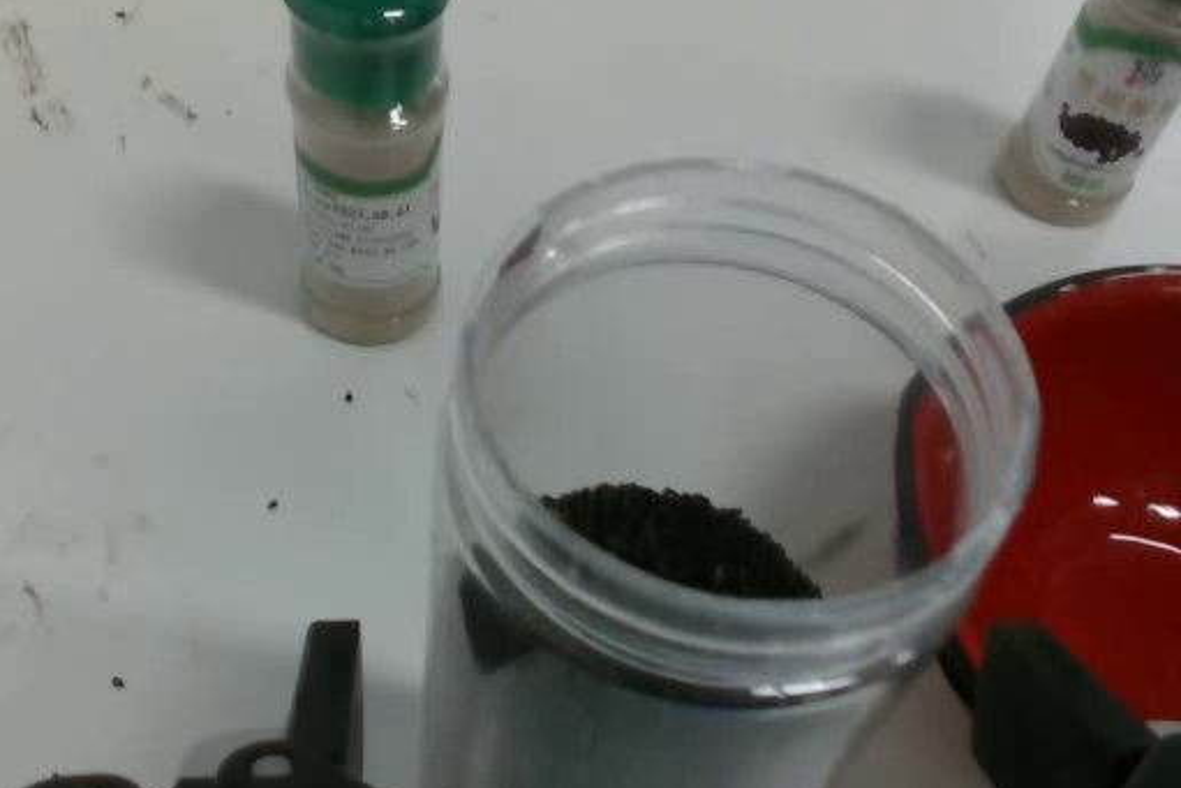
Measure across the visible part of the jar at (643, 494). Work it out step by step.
Physical size ~ 5.9 cm
Opposite edges: (452, 397), (938, 644)
Apparent size = sqrt((938 - 452)**2 + (644 - 397)**2) = 545 px
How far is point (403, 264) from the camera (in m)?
0.351
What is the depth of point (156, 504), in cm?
34.0
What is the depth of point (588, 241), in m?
0.169
